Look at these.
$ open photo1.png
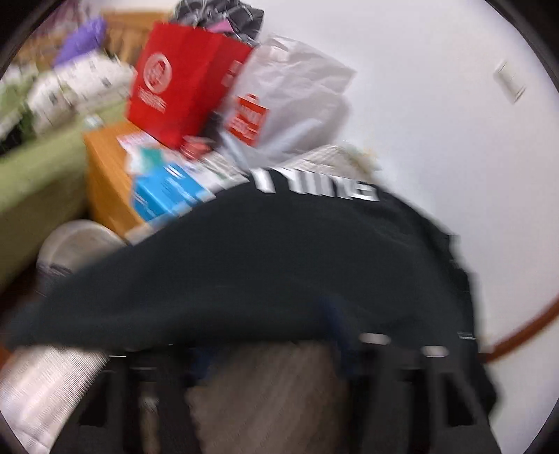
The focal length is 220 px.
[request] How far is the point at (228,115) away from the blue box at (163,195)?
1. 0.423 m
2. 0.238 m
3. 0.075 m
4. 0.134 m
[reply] 2.
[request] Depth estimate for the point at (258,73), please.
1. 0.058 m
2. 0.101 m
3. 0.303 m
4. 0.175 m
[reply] 3.
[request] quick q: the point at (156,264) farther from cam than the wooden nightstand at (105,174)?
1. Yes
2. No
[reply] 2.
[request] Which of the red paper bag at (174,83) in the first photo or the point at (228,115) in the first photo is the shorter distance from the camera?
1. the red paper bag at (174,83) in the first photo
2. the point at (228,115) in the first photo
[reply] 1.
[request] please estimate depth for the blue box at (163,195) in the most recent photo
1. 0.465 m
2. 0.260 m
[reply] 2.
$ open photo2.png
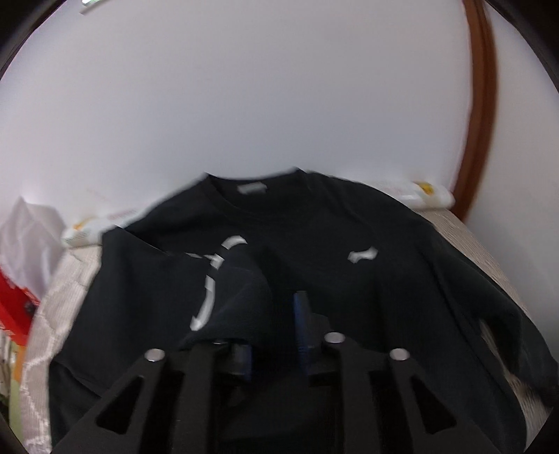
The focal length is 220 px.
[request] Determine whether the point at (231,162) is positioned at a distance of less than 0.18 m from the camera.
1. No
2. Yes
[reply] 1.
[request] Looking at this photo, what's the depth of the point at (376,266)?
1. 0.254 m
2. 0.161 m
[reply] 1.
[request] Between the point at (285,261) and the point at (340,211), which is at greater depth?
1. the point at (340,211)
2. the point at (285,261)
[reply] 1.
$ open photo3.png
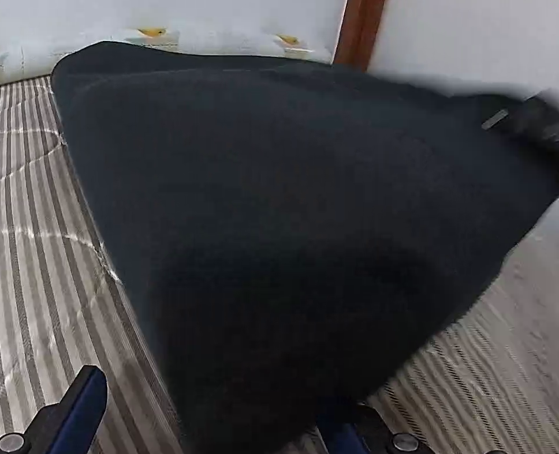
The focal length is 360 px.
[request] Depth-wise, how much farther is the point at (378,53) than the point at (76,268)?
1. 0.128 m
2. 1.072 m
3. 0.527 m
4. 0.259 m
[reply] 3.
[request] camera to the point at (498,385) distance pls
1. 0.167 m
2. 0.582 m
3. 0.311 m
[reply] 1.
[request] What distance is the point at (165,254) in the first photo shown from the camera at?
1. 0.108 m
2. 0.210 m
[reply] 1.
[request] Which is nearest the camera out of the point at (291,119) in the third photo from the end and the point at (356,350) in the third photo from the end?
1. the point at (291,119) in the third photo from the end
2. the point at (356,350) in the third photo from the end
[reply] 2.
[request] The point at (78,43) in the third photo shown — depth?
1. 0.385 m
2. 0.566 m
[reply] 1.
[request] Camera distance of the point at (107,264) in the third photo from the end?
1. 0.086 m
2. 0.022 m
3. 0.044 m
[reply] 1.
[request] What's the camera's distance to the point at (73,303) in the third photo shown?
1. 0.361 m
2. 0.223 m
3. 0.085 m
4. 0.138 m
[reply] 4.
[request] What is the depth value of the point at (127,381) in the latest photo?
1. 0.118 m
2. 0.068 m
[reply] 1.
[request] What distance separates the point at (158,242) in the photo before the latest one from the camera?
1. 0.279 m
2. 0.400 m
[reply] 1.
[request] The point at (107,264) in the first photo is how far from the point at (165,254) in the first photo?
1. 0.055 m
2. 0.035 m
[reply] 2.
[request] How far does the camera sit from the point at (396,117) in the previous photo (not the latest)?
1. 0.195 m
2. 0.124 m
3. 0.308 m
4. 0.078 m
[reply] 3.
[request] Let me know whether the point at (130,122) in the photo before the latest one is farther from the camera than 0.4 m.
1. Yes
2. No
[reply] 2.
